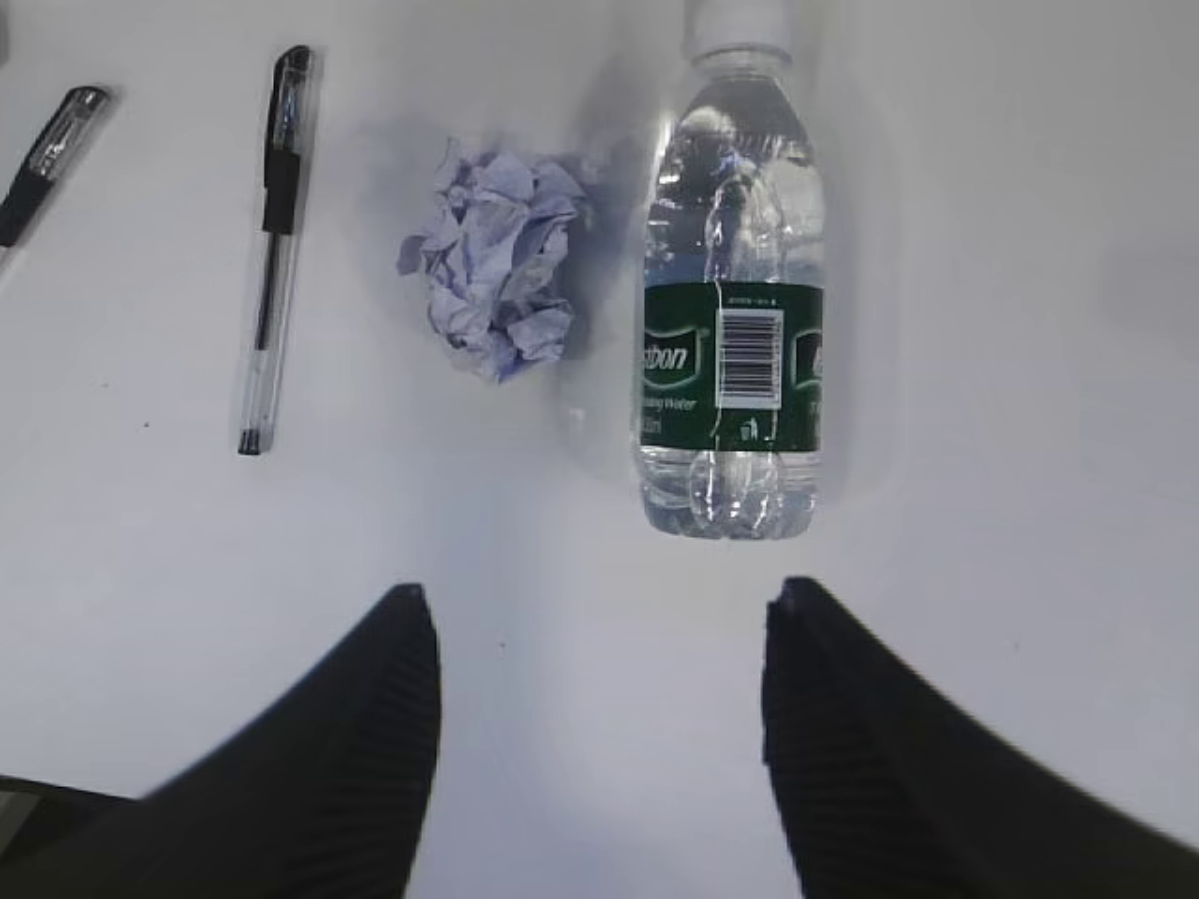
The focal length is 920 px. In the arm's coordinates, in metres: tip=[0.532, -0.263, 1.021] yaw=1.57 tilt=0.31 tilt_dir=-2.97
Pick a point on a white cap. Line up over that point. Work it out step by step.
White cap: at (752, 32)
Going straight down, the gripper lands at: (616, 406)
Offset right in the picture ≈ 0.045 m
Offset up in the picture ≈ 0.126 m
Picture right, in the arm's axes = (cos(yaw), sin(yaw)) = (cos(1.57), sin(1.57)) = (0.001, 1.000)
Picture up, in the arm's axes = (-sin(yaw), cos(yaw)) = (-1.000, 0.001)
Move = offset right · picture right + offset up · picture up = 0.045 · (0.001, 1.000) + 0.126 · (-1.000, 0.001) = (-0.126, 0.045) m
New position = tip + move = (0.532, -0.263) + (-0.126, 0.045) = (0.406, -0.218) m
Distance to move = √((-0.126)² + 0.045²) = 0.134 m
Lined up already (within 0.02 m)? 0.134 ≥ 0.02, so no
